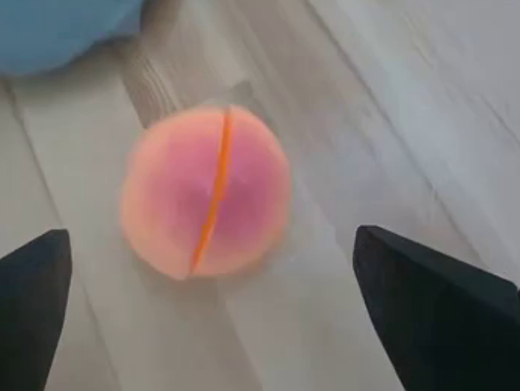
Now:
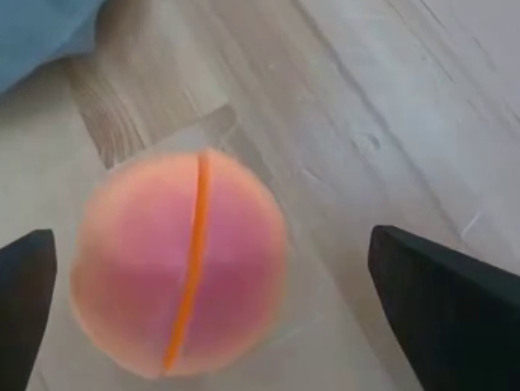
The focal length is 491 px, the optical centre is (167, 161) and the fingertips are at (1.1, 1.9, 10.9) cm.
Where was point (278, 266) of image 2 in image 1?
[282, 195]
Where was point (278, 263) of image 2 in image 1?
[282, 193]
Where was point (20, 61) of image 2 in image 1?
[79, 38]
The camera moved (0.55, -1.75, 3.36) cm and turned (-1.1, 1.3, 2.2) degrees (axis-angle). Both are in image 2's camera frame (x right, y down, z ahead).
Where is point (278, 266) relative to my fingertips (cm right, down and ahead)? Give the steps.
In image 1: (282, 195)
Lens distortion: small
Corrected for the turn = (282, 195) rotated by (1.1, -1.3, -2.2) degrees = (271, 181)
Disparity in y = 181 − 266 = -85 px
Pixels from centre = 181 − 161 = 20 px
Depth = (focal length × move down − pixels from centre × move ahead) / disparity = (491 × (-1.75) − 20 × 3.36) / (-85) = (-859.25 − 67.2) / (-85) = -926.45 / (-85) = 10.9 cm
Right of the camera = (x − centre x) × depth / focal length = (278 − 167) × 10.9 / 491 = 2.5 cm
Down from the camera = (y − centre y) × depth / focal length = (266 − 161) × 10.9 / 491 = 2.3 cm
From the fingertips = (right, down, depth) − fingertips = (2.5, 2.3, 10.9) − (1.1, 1.9, 10.9) = (1.4, 0.4, 0.0) cm
Between the fingers? yes
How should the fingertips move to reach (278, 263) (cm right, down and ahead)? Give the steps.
In image 1: (282, 193)
Lens distortion: small
Corrected for the turn = (282, 193) rotated by (1.1, -1.3, -2.2) degrees = (271, 179)
Disparity in y = 179 − 263 = -84 px
Pixels from centre = 179 − 161 = 18 px
Depth = (focal length × move down − pixels from centre × move ahead) / disparity = (491 × (-1.75) − 18 × 3.36) / (-84) = (-859.25 − 60.48) / (-84) = -919.73 / (-84) = 10.9 cm
Right of the camera = (x − centre x) × depth / focal length = (278 − 167) × 10.9 / 491 = 2.5 cm
Down from the camera = (y − centre y) × depth / focal length = (263 − 161) × 10.9 / 491 = 2.3 cm
From the fingertips = (right, down, depth) − fingertips = (2.5, 2.3, 10.9) − (1.1, 1.9, 10.9) = (1.4, 0.4, 0.0) cm
Between the fingers? yes
